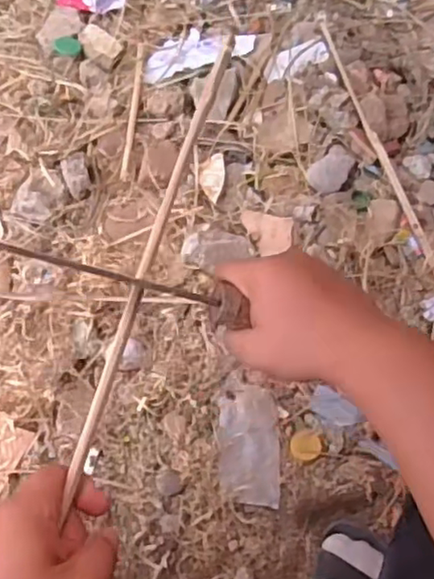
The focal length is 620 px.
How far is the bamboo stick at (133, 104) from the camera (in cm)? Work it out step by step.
Edge pixels: (142, 43), (124, 182)
True size ≈ 21.7 cm
Size in the image = √((142 − 124)² + (182 − 43)²) = 140 px
Distance from the camera = focal length × true size / size in the image = 620 × 21.7 / 140 = 96.1 cm
